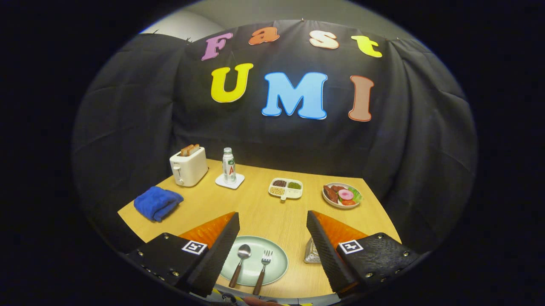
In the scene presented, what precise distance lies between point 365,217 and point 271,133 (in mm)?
631

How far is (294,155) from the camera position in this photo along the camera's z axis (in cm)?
73.3

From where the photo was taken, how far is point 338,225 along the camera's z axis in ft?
0.335

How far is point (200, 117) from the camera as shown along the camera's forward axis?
0.766 metres

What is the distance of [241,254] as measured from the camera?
26.9cm

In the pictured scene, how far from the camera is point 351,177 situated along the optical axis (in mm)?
705

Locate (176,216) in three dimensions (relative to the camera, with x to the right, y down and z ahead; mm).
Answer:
(-356, 241, 365)

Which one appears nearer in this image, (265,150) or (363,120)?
(363,120)

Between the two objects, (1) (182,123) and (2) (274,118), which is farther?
(1) (182,123)

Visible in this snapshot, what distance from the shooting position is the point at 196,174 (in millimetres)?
591

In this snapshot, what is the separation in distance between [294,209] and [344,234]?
43.4cm

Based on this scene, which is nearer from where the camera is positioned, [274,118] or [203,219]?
[203,219]

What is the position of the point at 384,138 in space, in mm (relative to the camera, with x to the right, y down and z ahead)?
(570, -122, 564)

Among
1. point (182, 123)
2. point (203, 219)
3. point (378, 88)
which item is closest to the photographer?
point (203, 219)

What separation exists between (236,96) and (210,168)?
0.510m

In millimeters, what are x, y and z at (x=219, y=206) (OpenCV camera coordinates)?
(-213, 210, 473)

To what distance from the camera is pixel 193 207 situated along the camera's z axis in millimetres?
442

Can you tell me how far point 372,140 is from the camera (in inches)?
23.60

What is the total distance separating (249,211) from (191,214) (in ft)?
0.720

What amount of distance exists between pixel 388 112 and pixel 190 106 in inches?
47.05

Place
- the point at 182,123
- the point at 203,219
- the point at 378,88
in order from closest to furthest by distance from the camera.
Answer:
the point at 203,219
the point at 378,88
the point at 182,123

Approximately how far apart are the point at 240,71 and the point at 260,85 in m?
0.166

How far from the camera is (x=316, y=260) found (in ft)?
0.778
